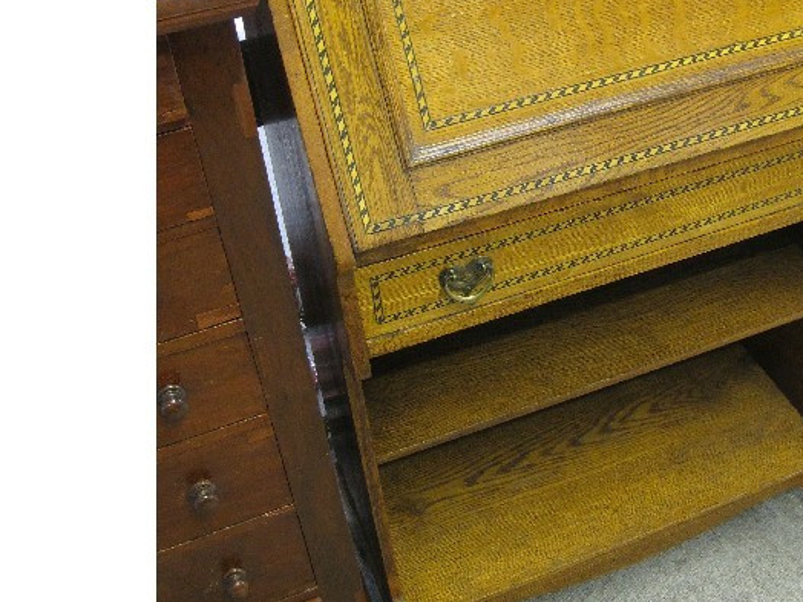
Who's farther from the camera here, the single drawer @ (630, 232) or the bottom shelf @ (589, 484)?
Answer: the bottom shelf
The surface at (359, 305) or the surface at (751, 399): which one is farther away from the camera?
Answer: the surface at (751, 399)
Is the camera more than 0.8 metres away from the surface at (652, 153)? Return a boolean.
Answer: true
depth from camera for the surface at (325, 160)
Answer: 1.48 metres
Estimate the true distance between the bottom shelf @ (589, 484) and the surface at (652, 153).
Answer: 0.68 metres
